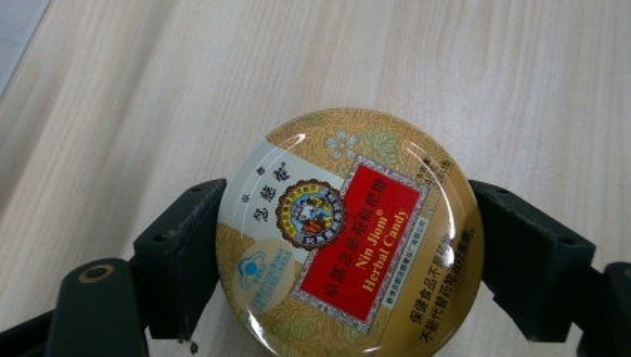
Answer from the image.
Operator: Point to a round gold candy tin. If it isn't there, say "unknown".
Robot: 350,235
Operator: Which sits closer to the camera, point 206,322 or point 558,43, in this frame?
Robot: point 206,322
